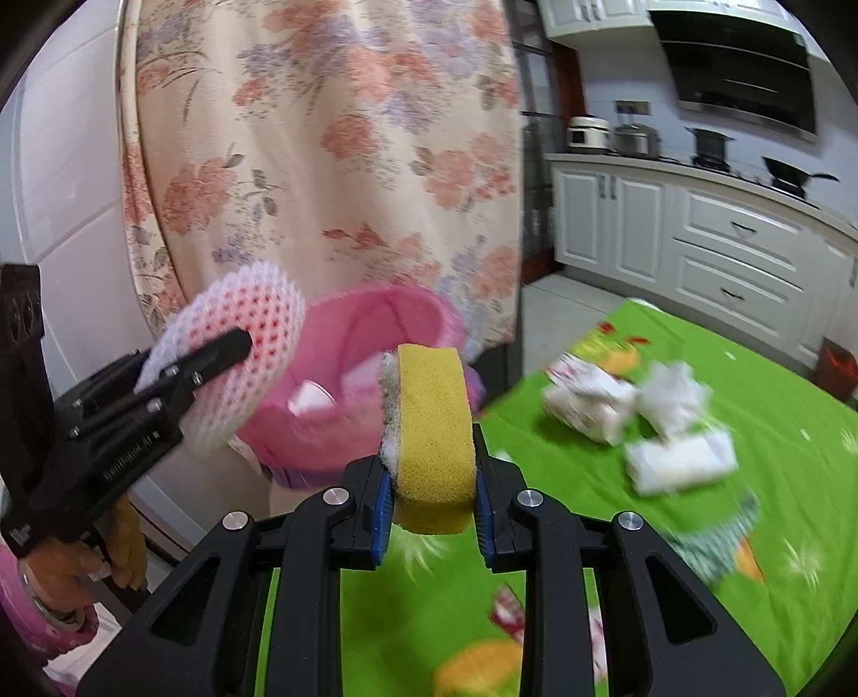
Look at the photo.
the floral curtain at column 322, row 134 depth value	14.8 inches
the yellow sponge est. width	1.1 inches
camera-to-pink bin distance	17.3 inches
